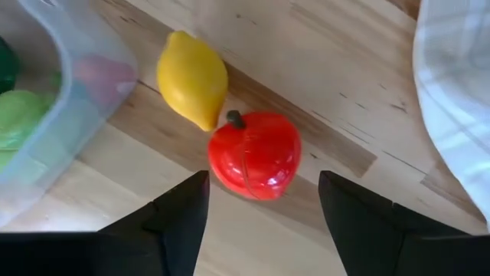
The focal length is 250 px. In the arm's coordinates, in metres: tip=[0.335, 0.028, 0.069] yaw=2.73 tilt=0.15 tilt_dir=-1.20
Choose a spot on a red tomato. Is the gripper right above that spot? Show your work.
Red tomato: at (254, 149)
Spot straight below the gripper: (271, 157)
Gap right in the picture ≈ -0.010 m
Gap up in the picture ≈ 0.005 m
Picture right, in the arm's axes = (cos(yaw), sin(yaw)) = (cos(2.73), sin(2.73)) = (-0.916, 0.400)
Picture up, in the arm's axes = (-sin(yaw), cos(yaw)) = (-0.400, -0.916)
Move = gap right × picture right + gap up × picture up = -0.010 × (-0.916, 0.400) + 0.005 × (-0.400, -0.916) = (0.007, -0.009) m
Target = tip + move = (0.335, 0.028) + (0.007, -0.009) = (0.342, 0.019) m
Length of the move = √(0.007² + (-0.009)²) = 0.011 m
Lined up (within 0.02 m)? 0.011 < 0.02, so yes
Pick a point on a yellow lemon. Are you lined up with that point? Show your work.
Yellow lemon: at (191, 69)
Spot straight below the gripper: (271, 157)
Gap right in the picture ≈ -0.047 m
Gap up in the picture ≈ 0.050 m
Picture right, in the arm's axes = (cos(yaw), sin(yaw)) = (cos(2.73), sin(2.73)) = (-0.916, 0.400)
Picture up, in the arm's axes = (-sin(yaw), cos(yaw)) = (-0.400, -0.916)
Move = gap right × picture right + gap up × picture up = -0.047 × (-0.916, 0.400) + 0.050 × (-0.400, -0.916) = (0.023, -0.065) m
Target = tip + move = (0.335, 0.028) + (0.023, -0.065) = (0.358, -0.037) m
Length of the move = √(0.023² + (-0.065)²) = 0.069 m
Lined up (within 0.02 m)? 0.069 ≥ 0.02, so no
